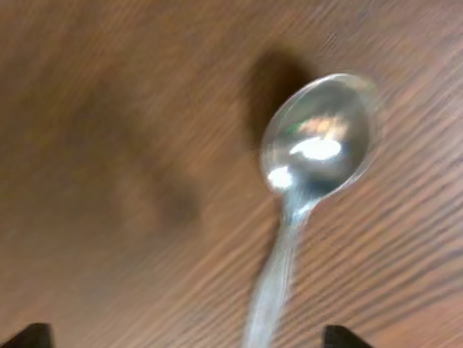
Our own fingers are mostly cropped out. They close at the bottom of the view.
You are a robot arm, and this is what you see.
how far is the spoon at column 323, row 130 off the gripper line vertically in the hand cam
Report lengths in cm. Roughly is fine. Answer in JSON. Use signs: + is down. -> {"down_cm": -4}
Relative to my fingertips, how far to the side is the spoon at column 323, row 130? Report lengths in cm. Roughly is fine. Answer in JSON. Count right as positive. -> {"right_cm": 4}
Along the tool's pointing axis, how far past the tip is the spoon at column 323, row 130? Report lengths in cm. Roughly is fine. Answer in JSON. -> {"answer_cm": 4}
